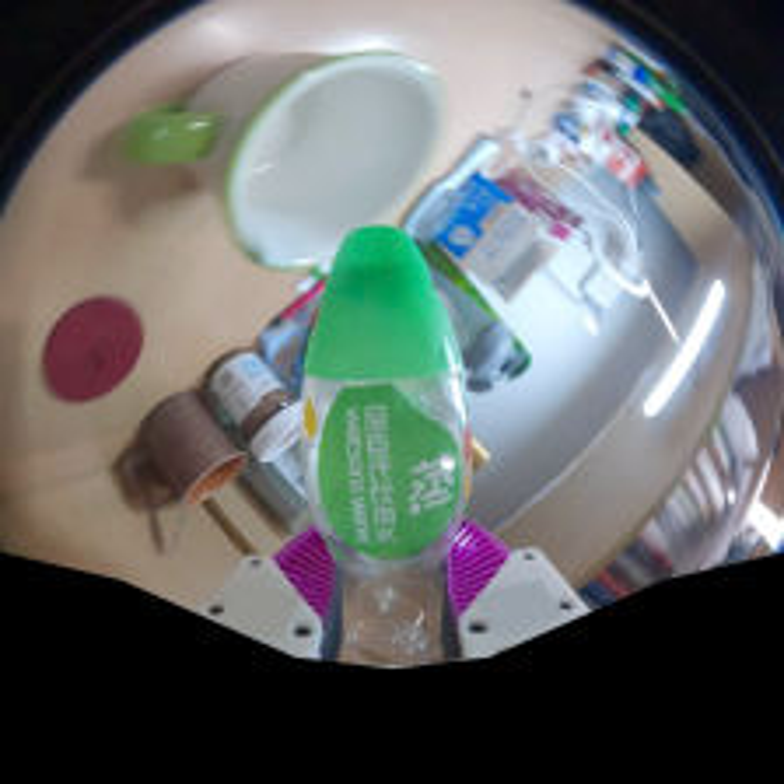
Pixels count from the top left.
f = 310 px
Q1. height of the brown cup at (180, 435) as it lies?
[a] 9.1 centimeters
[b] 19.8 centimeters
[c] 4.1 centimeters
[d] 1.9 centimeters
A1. a

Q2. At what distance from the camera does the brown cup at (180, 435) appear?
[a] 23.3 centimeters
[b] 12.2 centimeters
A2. a

